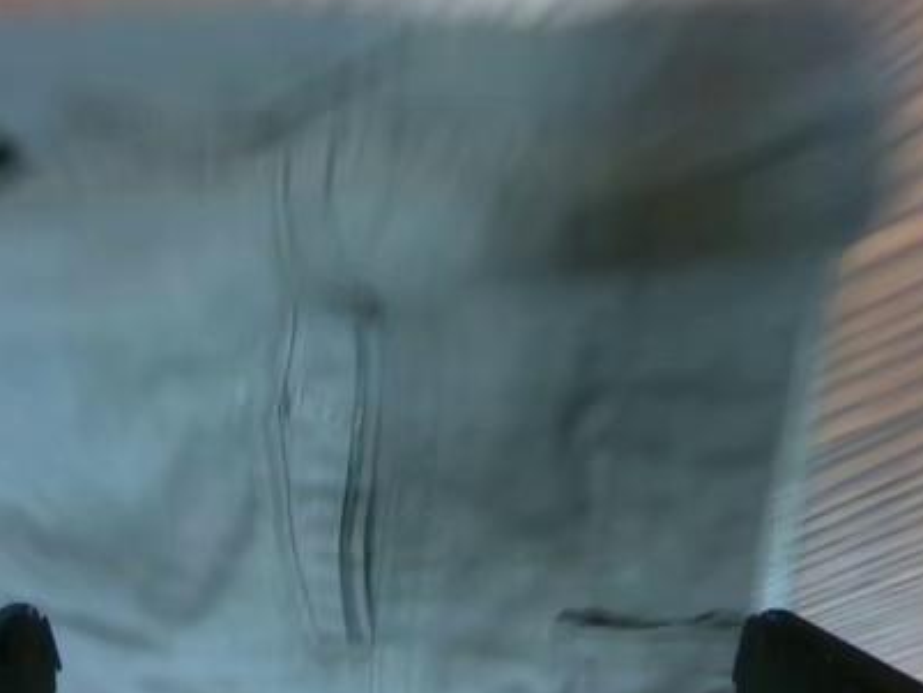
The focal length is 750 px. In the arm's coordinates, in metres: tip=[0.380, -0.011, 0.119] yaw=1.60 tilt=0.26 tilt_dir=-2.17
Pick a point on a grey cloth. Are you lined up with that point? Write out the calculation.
Grey cloth: at (304, 397)
Where the gripper would land: (489, 380)
Error right in the image ≈ -0.056 m
Error up in the image ≈ -0.009 m
Image right, in the arm's axes = (cos(yaw), sin(yaw)) = (cos(1.60), sin(1.60)) = (-0.029, 1.000)
Image up, in the arm's axes = (-sin(yaw), cos(yaw)) = (-1.000, -0.029)
Move = error right * image right + error up * image up = -0.056 * (-0.029, 1.000) + (-0.009) * (-1.000, -0.029) = (0.011, -0.056) m
Goal = tip + move = (0.380, -0.011) + (0.011, -0.056) = (0.391, -0.067) m
Distance to move = sqrt(0.011^2 + (-0.056)^2) = 0.057 m
Lined up (within 0.02 m)? 0.057 >= 0.02, so no
